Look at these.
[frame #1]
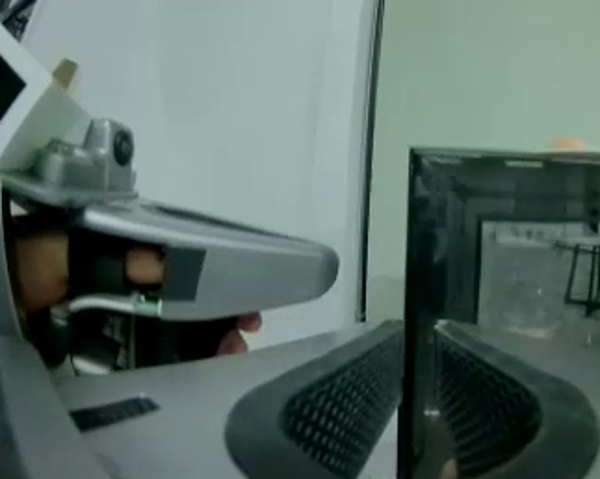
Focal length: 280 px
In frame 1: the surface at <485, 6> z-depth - 592 millimeters.
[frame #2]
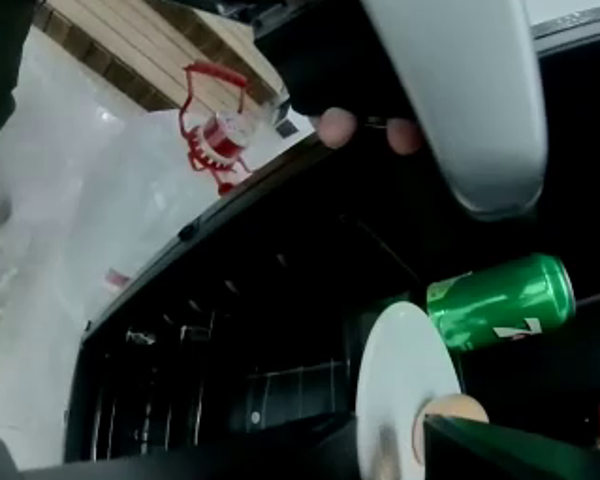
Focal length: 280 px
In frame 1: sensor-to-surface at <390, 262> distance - 837 millimeters.
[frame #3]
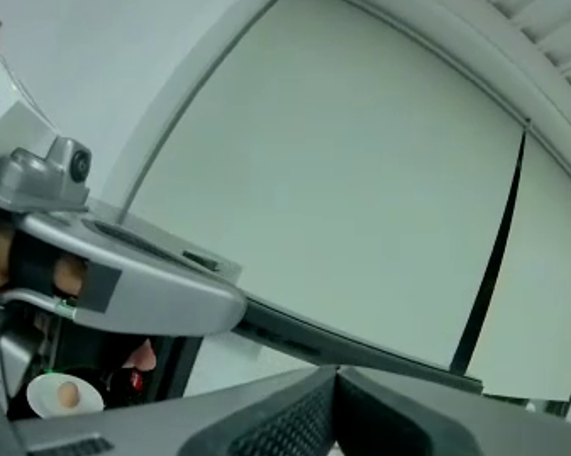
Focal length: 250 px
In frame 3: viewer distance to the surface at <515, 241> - 1133 millimeters.
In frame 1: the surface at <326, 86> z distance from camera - 667 millimeters.
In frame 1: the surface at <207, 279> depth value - 111 millimeters.
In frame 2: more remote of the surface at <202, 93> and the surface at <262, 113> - The surface at <262, 113>.
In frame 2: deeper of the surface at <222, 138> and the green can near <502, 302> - The surface at <222, 138>.
